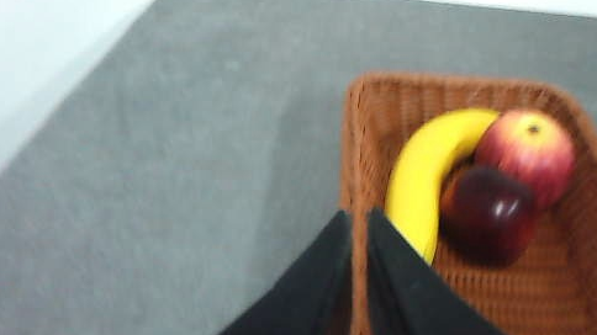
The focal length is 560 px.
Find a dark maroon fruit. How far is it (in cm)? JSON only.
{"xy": [489, 216], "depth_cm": 35.4}
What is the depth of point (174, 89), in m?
0.546
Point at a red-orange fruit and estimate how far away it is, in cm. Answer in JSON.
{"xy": [526, 153], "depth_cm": 39.0}
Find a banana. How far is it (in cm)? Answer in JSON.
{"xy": [431, 171], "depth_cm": 40.0}
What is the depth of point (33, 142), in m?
0.469
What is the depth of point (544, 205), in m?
0.402
